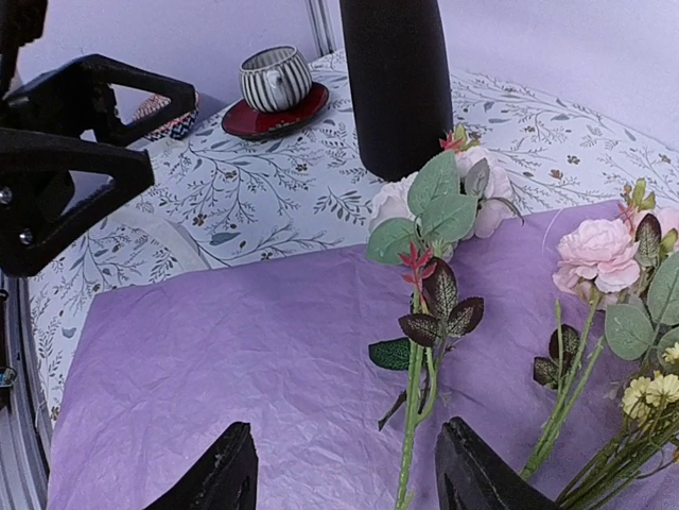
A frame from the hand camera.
- If I tell someone to run a cable straight from the camera to one object, which needs less cable, the striped cup or the tall matte black tapered vase?
- the tall matte black tapered vase
- If a tool must reach the striped cup from the side not facing the tall matte black tapered vase, is that left or right, from the camera's view?
- left
- Switching sharp focus from the tall matte black tapered vase to the striped cup, should the focus distance move nearer or farther?
- farther
- If someone crossed the striped cup over to the gripper's opposite side, would it move left or right as seen by the camera?
- right
